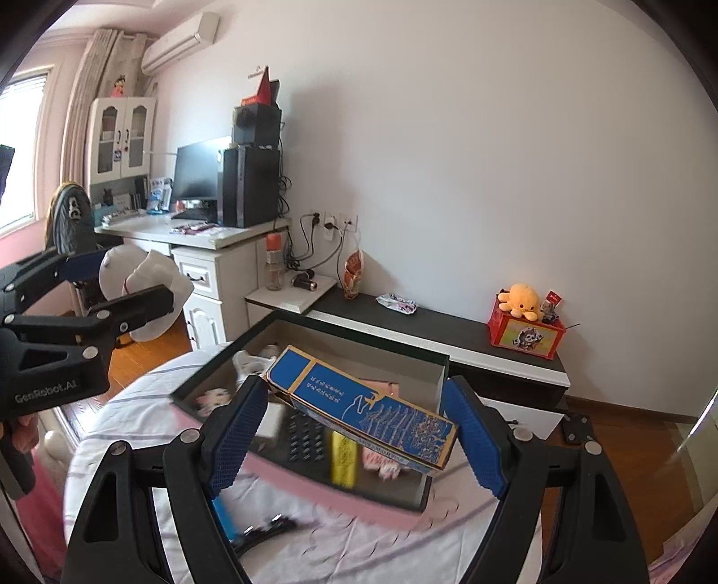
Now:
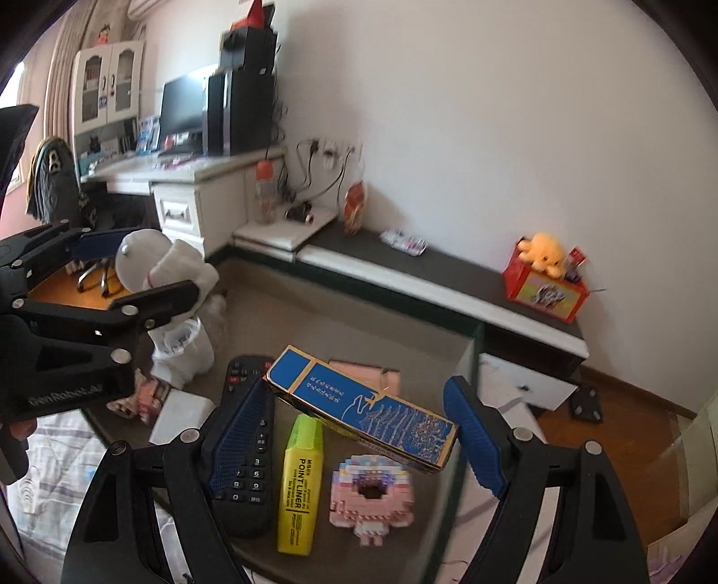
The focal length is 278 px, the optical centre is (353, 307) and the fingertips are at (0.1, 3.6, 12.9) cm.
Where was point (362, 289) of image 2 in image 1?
[362, 338]
